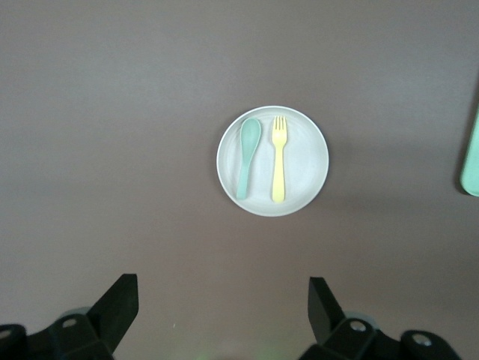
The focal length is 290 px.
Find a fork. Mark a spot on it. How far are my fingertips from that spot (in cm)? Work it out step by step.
Where the fingertips would meet: at (223, 293), depth ≈ 16.4 cm
Fork: at (280, 134), depth ≈ 51.7 cm
Forward = object depth − fingertip depth = 51.7 − 16.4 = 35.3 cm
Right of the fingertips ≈ 7.9 cm
Down from the fingertips ≈ -14.9 cm
Distance = √(forward² + right² + down²) = √(35.3² + 7.9² + (-14.9)²) = 39.1 cm
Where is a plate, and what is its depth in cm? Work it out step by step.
Position in the image: (304, 157)
Edges: (216, 161), (328, 161)
Apparent size = 328 − 216 = 112 px
Real size ≈ 20.2 cm
Depth = focal length × real size / apparent size = 290 × 20.2 / 112 = 52.3 cm
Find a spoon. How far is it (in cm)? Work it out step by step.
Position in the image: (250, 135)
Edges: (247, 188), (251, 118)
Apparent size = √((251 − 247)² + (188 − 118)²) = 70 px
Real size ≈ 13.1 cm
Depth = focal length × real size / apparent size = 290 × 13.1 / 70 = 54.3 cm
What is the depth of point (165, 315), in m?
0.635
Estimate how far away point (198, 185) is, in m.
0.561
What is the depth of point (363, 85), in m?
0.502
